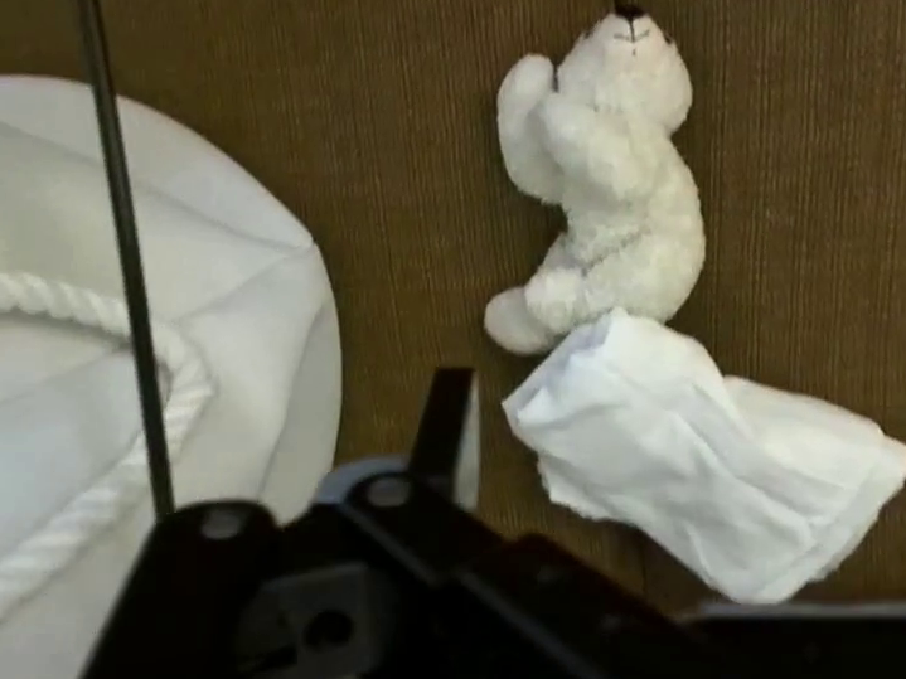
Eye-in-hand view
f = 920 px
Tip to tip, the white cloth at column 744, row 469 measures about one hundred ninety-four millimetres.
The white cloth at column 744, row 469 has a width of one hundred six millimetres.
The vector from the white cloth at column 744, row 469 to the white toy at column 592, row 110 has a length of one hundred ninety-nine millimetres.
